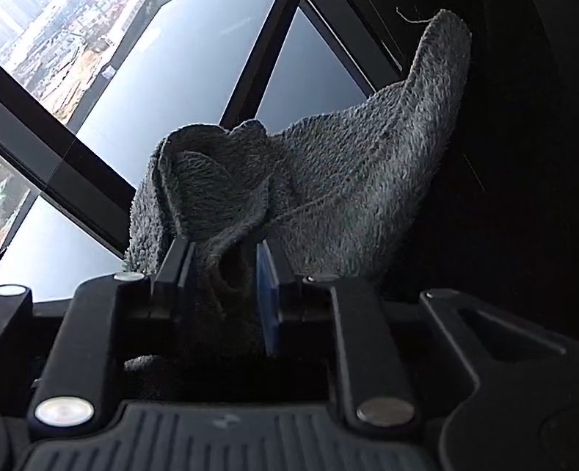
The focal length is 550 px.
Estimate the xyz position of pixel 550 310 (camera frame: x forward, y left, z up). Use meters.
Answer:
(0.155, -0.080, -0.026)

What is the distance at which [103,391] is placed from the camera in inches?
2.49

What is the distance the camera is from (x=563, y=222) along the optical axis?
16.8 centimetres

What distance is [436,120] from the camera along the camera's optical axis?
217mm

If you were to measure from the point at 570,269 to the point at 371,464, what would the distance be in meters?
0.130

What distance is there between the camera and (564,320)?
15.0cm

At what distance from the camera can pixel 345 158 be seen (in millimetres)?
240

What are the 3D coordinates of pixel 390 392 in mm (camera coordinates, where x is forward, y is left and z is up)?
(65, -13, -20)

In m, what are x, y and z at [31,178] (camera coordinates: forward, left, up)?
(1.215, 0.619, 0.123)

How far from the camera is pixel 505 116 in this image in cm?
20.9

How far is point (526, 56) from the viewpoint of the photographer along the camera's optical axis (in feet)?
0.720

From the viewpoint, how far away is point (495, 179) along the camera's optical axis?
0.643ft

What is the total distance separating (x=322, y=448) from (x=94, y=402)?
0.027 m

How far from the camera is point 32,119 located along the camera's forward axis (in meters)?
1.064

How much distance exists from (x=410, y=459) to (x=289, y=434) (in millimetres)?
14
